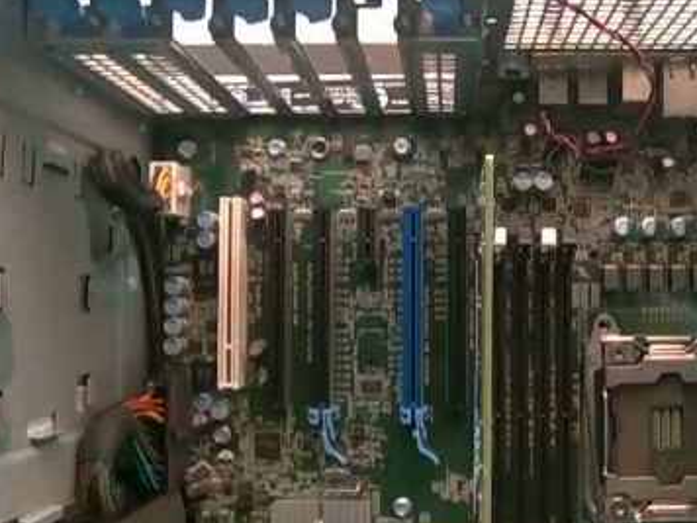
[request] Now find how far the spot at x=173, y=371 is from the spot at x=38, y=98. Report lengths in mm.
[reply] 135 millimetres
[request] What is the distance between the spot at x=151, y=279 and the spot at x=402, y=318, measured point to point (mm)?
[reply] 115 millimetres
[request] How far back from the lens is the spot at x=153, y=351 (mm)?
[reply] 367 millimetres
